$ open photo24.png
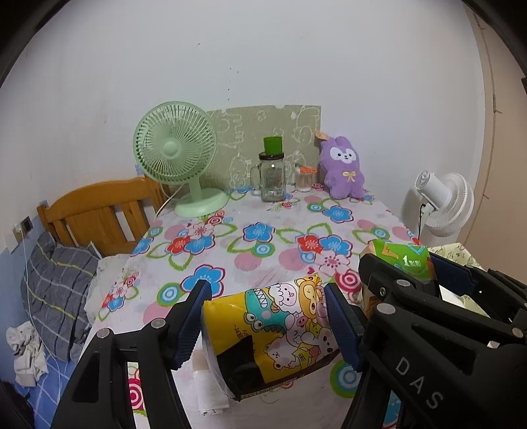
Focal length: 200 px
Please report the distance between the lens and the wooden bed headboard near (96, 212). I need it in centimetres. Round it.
About 66 centimeters
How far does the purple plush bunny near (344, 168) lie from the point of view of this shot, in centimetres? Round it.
About 56 centimeters
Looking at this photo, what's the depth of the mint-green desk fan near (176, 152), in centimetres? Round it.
About 41 centimeters
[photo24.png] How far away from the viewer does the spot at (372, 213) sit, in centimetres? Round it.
About 51 centimeters
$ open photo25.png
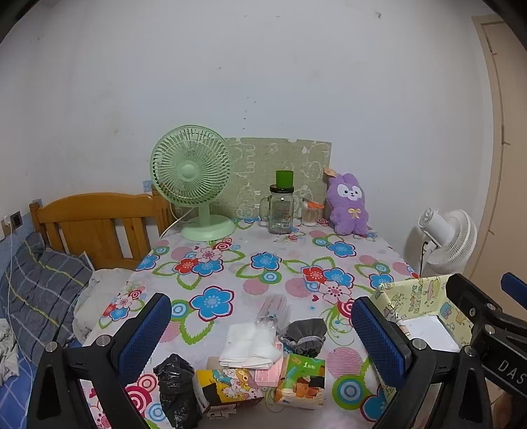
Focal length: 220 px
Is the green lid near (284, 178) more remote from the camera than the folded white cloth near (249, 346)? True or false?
True
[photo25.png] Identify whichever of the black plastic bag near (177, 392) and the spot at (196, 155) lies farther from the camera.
The spot at (196, 155)
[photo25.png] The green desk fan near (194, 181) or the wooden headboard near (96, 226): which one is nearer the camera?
The green desk fan
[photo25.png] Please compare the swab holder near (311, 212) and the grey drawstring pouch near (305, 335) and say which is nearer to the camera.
The grey drawstring pouch
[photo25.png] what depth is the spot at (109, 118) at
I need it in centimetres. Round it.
About 62 centimeters
